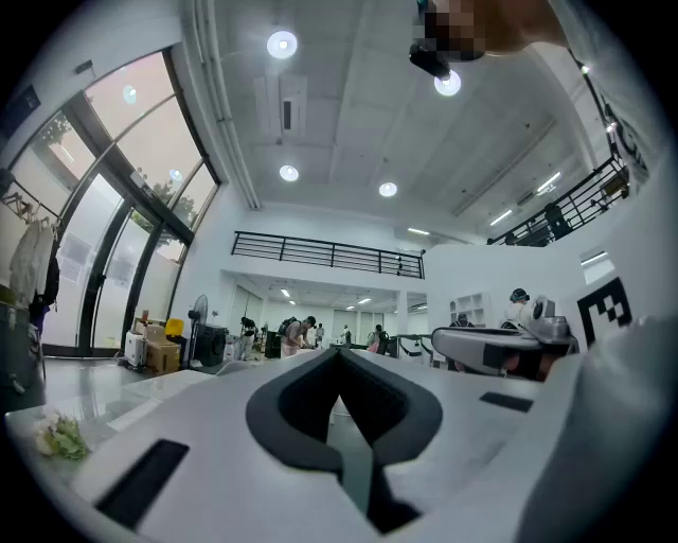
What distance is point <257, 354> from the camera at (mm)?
5282

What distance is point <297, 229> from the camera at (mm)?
4803

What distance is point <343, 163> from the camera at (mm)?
4485

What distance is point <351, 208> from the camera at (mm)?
5173

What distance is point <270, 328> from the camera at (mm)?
7155

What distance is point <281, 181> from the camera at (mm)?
5037

